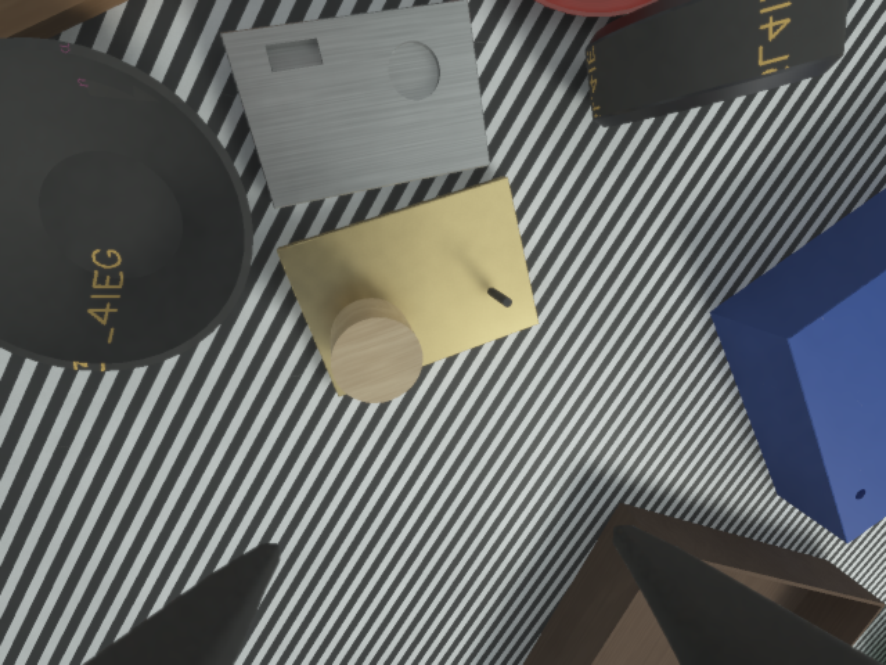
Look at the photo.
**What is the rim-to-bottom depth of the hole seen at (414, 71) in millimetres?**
3

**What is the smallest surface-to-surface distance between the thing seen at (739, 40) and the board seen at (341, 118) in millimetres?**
44

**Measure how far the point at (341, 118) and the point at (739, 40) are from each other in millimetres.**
138

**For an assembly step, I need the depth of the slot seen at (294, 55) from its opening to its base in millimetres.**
7

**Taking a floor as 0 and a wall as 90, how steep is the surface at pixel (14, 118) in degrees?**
40

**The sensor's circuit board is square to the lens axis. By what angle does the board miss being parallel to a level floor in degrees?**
23

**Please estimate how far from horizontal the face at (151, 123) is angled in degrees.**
41

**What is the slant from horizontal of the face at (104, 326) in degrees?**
42

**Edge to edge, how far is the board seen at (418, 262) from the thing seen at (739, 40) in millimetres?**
42

